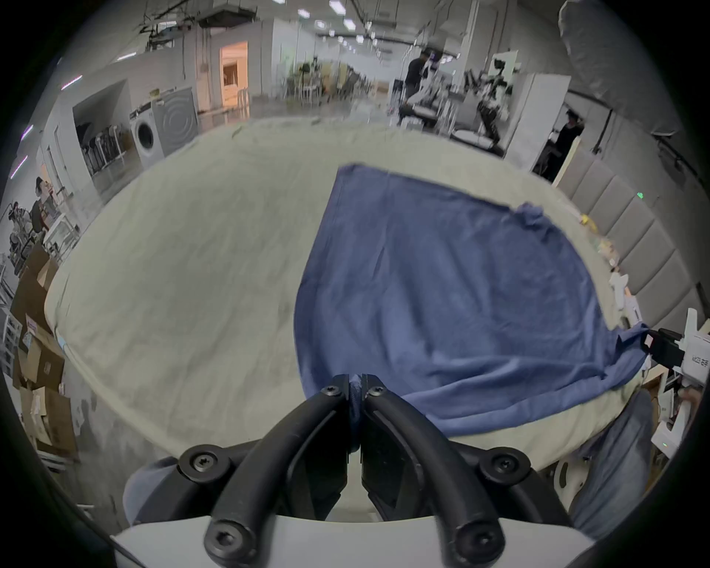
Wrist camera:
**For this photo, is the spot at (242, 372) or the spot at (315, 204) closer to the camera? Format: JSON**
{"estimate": "spot at (242, 372)"}

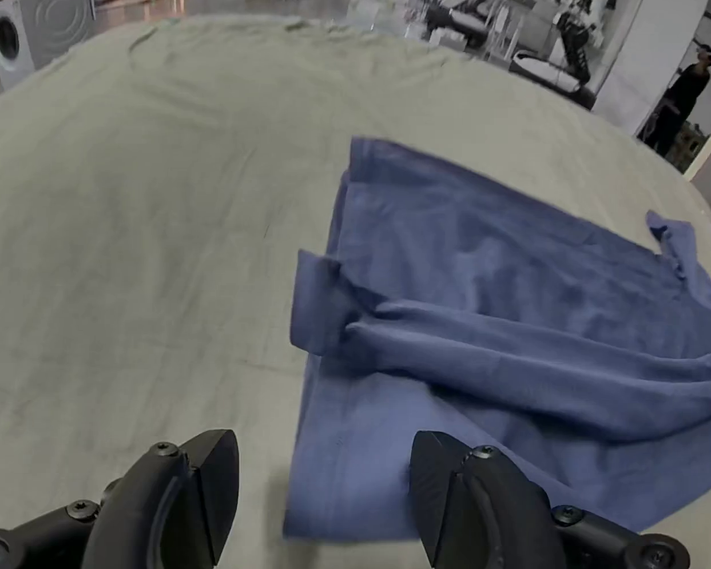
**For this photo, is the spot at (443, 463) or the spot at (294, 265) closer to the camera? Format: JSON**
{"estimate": "spot at (443, 463)"}

